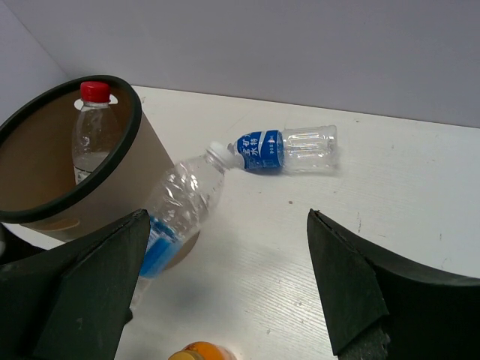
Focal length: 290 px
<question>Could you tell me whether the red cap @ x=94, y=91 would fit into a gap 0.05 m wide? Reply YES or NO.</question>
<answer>YES</answer>
